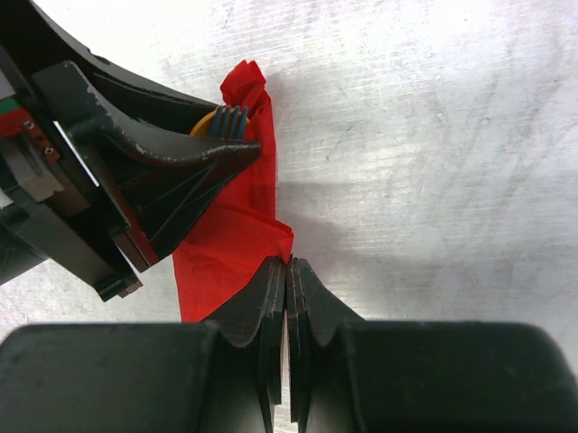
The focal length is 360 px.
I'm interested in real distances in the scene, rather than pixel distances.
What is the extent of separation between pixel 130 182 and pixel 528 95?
0.549 feet

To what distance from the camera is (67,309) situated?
0.897 feet

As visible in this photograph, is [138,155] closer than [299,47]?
Yes

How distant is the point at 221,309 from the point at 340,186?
116 mm

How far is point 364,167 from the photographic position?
0.181 metres

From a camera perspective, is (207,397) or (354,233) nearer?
(207,397)

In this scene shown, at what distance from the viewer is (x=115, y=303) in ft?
0.834

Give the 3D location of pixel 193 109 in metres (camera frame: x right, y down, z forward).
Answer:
(-0.045, -0.051, 0.171)

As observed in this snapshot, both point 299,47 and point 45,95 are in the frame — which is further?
point 299,47

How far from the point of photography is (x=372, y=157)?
0.179 meters

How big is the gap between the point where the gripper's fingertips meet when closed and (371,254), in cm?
5.8

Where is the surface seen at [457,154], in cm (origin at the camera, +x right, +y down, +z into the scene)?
(7.9, -2.8, 16.5)

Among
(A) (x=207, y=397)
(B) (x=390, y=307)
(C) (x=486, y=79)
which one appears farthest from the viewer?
(B) (x=390, y=307)

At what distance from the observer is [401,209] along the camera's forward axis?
17.7cm

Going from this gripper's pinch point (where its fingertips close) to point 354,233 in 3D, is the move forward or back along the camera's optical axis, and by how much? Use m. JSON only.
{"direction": "forward", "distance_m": 0.037}

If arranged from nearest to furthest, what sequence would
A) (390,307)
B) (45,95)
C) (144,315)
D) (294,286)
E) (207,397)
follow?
1. (207,397)
2. (45,95)
3. (294,286)
4. (390,307)
5. (144,315)

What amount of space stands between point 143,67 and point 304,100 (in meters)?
0.114

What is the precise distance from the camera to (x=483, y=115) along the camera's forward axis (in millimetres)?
160

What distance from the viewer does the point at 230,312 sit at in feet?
0.278

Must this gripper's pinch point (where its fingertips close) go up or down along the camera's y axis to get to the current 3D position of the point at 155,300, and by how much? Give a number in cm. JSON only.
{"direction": "down", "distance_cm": 3.9}

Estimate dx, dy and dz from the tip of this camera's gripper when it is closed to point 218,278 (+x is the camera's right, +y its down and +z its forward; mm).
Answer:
(-31, 12, 23)

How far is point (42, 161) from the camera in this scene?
0.084 meters

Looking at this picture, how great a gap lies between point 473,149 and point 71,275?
28.2cm

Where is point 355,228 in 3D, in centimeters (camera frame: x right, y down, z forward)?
(3.6, 0.7, 18.6)

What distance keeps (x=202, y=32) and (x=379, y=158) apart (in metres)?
0.129

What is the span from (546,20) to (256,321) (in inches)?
6.77

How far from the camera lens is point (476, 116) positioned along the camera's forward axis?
0.161m
